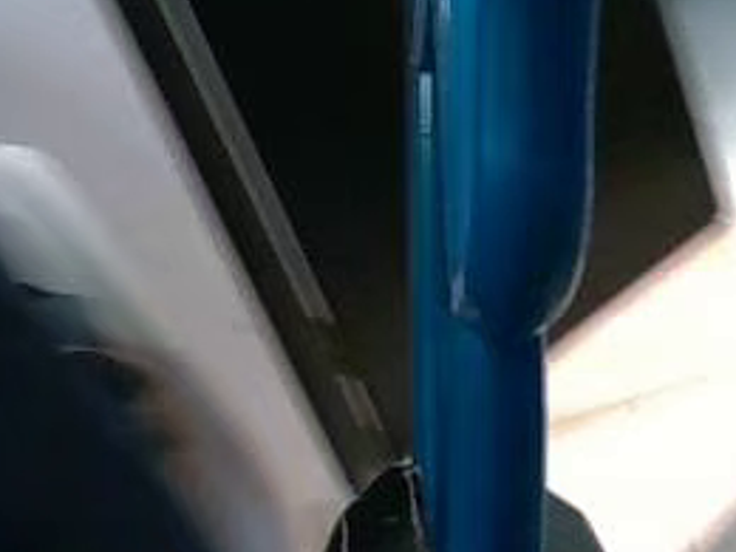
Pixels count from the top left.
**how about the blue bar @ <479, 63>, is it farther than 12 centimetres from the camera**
no

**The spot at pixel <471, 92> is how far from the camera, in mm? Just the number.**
60

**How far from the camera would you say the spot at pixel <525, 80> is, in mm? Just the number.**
59

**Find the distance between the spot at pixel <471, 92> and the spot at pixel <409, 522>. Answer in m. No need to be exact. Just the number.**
0.04

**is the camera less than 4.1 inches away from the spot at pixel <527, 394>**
yes

